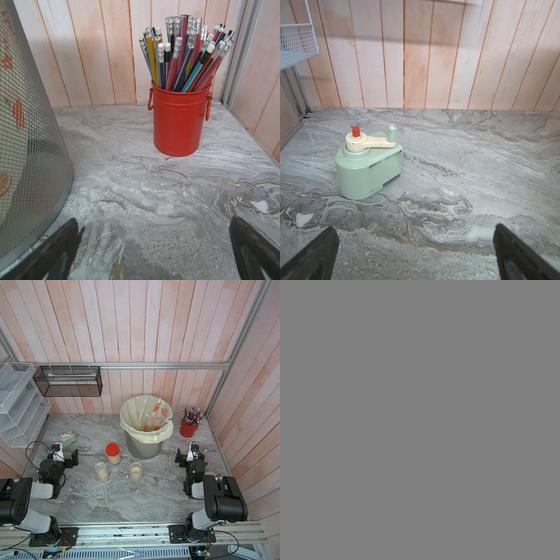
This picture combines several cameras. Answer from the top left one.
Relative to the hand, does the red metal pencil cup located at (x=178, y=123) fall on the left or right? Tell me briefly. Hmm, right.
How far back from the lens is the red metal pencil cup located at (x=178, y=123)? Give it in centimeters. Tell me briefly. 25.1 centimetres or so.
